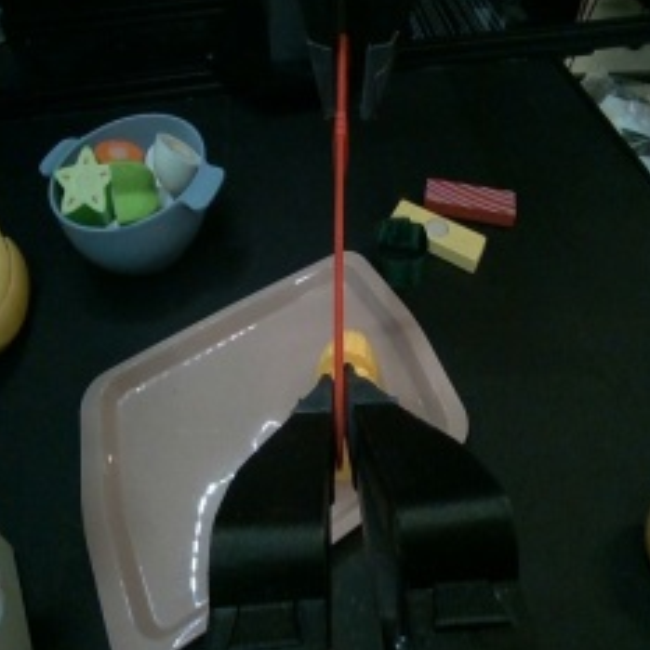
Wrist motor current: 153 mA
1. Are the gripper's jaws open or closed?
The jaws are nearly closed, with their tips close together.
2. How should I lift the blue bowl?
Hold it by both side handles and keep it level so nothing inside spills out.
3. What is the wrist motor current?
153 mA
4. How far from the camera would you say the spot at pixel (20, 29) is (centimetres)?
roughly 60.2 cm
5. which is nearer, the spot at pixel (112, 285) or the pink tray near (193, 439)
the pink tray near (193, 439)
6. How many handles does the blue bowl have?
Two
7. What distance is the spot at pixel (564, 207) from the camera at (centimetres)?
roughly 39.6 cm
8. What is the depth value of the spot at pixel (484, 316) (centimetres)?
roughly 33.4 cm
